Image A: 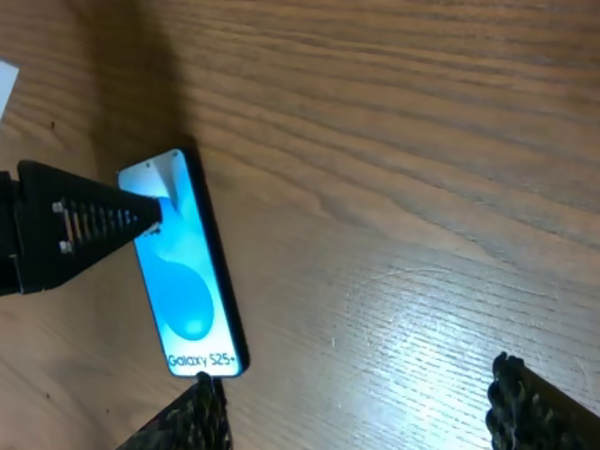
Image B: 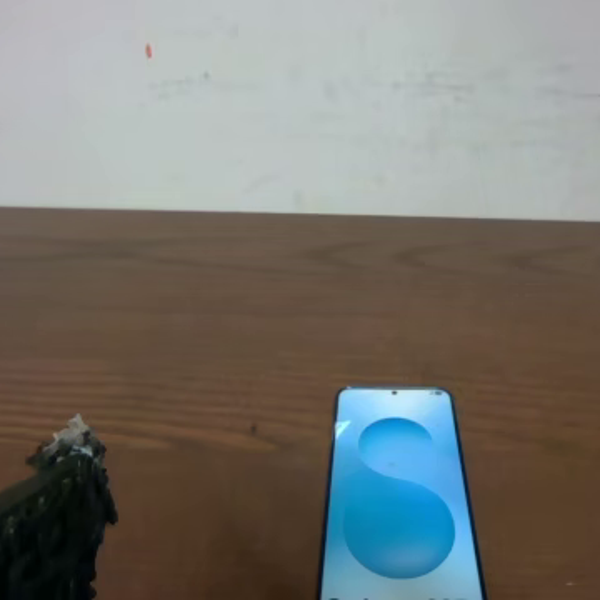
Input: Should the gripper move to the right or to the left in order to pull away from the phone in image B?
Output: Left
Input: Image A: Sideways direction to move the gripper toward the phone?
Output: Left
